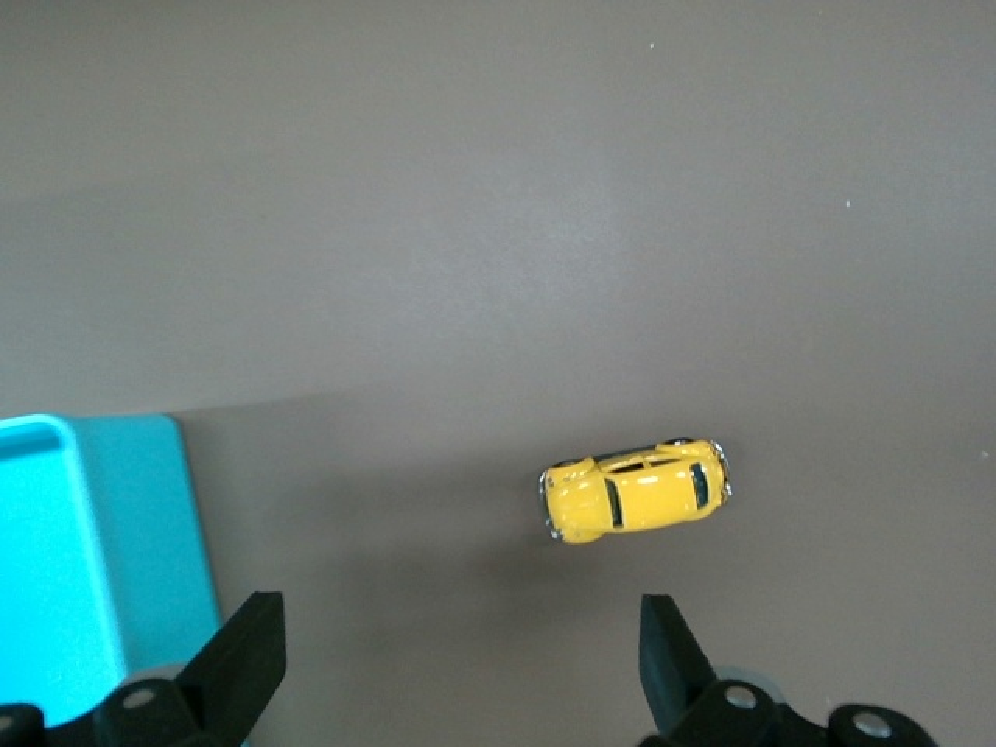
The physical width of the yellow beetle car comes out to 44 mm.
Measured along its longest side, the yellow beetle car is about 108 mm.
